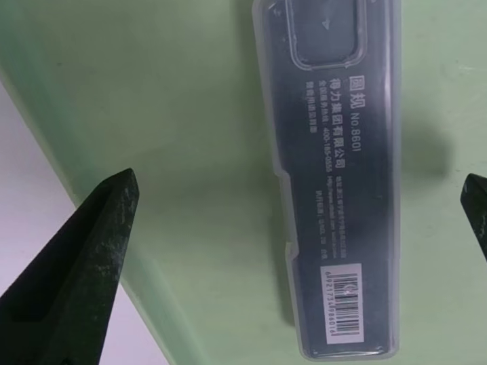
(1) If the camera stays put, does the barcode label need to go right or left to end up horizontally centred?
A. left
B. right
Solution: A.
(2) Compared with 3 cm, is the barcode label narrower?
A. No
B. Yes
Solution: B.
